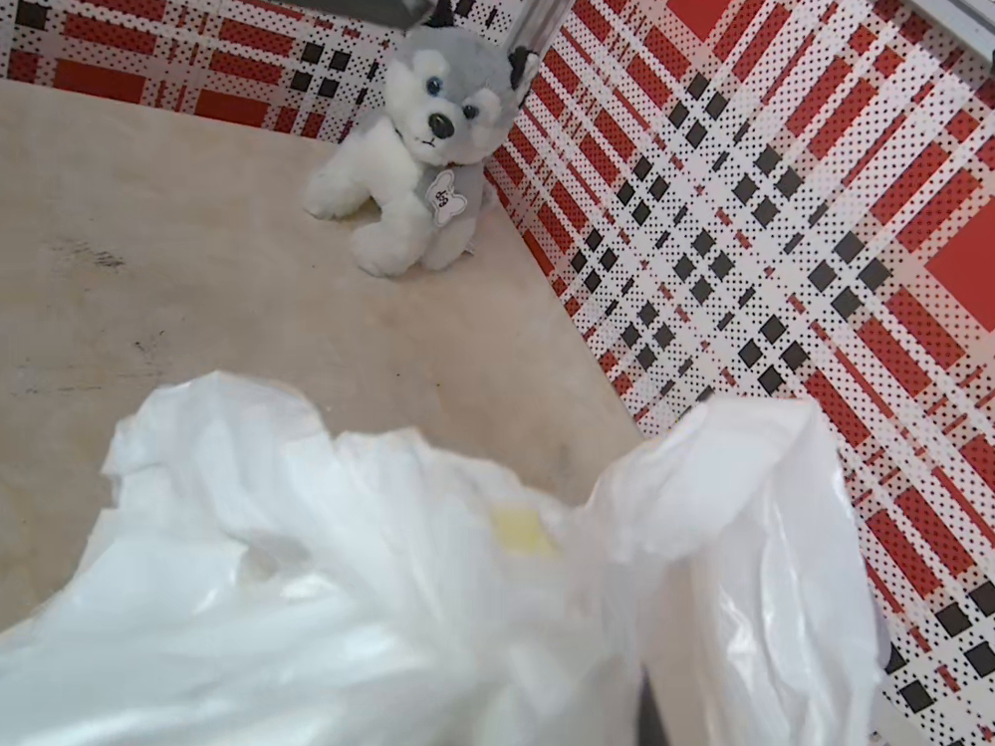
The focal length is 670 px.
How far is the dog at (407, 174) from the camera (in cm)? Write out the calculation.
Physical span ≈ 22.4 cm
Endpoints: (360, 268), (477, 37)
Span in pixels = √((477 − 360)² + (268 − 37)²) = 259 px
Depth = focal length × physical span / span in pixels = 670 × 22.4 / 259 = 57.9 cm
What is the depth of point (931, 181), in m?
0.540
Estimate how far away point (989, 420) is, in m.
0.517
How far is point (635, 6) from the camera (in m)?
0.741
